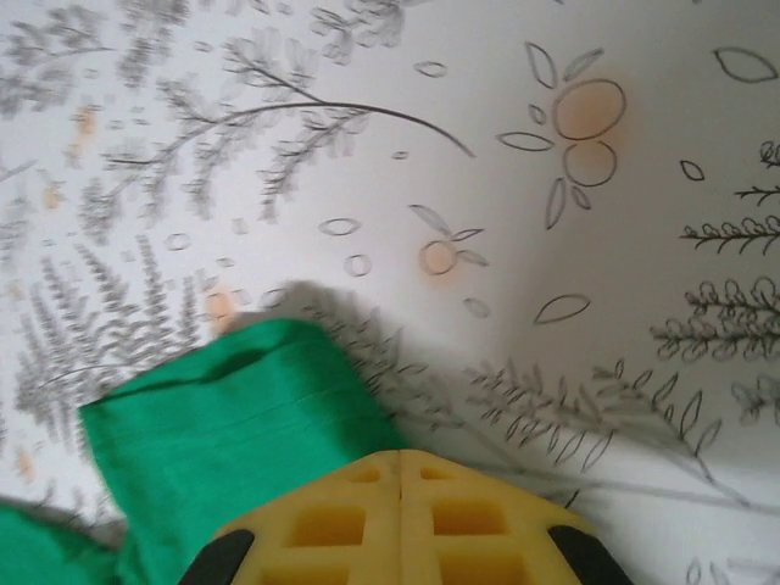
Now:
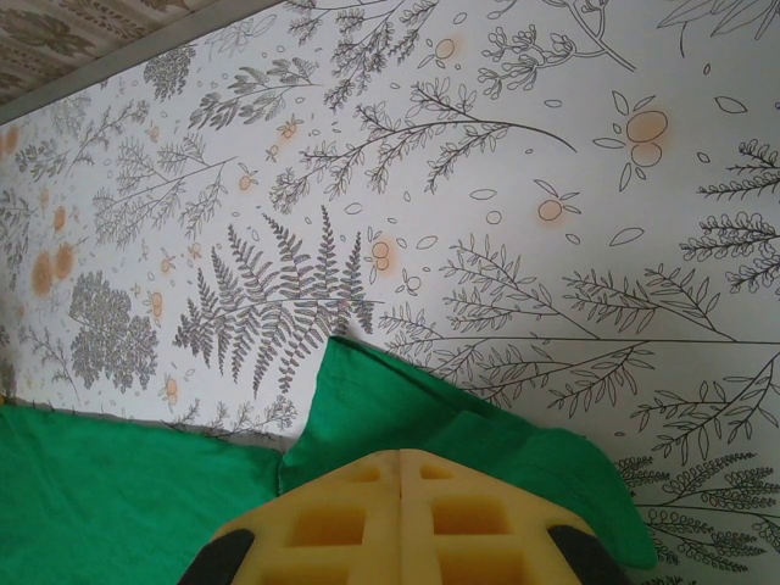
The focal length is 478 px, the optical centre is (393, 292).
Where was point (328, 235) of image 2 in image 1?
[153, 280]
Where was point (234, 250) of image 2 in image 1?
[56, 292]
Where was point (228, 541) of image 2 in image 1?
on the gripper
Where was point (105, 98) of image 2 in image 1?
out of view
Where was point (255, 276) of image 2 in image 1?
[83, 329]
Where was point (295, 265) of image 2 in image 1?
[123, 318]
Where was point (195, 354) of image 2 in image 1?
[38, 423]
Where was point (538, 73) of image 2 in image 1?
[405, 15]
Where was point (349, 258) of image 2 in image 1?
[179, 315]
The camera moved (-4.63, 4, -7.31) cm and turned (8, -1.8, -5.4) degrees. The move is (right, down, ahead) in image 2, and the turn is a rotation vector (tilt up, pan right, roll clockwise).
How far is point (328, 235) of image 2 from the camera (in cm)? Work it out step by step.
In image 1: (153, 280)
Lens distortion: small
Without the rotation = (153, 280) rotated by (-8, 1.8, 5.4) degrees = (170, 325)
Parallax in x = 170 - 328 = -158 px
Pixels from centre = 170 - 393 = -223 px
Depth = (focal length * move right - pixels from centre * move ahead) / parallax = (478 * (-4.63) - (-223) * (-7.31)) / (-158) = (-2213.14 - 1630.13) / (-158) = -3843.27 / (-158) = 24.3 cm
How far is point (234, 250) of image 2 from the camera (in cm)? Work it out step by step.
In image 1: (56, 292)
Lens distortion: small
Without the rotation = (56, 292) rotated by (-8, 1.8, 5.4) degrees = (75, 328)
Parallax in x = 75 - 234 = -159 px
Pixels from centre = 75 - 393 = -318 px
Depth = (focal length * move right - pixels from centre * move ahead) / parallax = (478 * (-4.63) - (-318) * (-7.31)) / (-159) = (-2213.14 - 2324.58) / (-159) = -4537.72 / (-159) = 28.5 cm
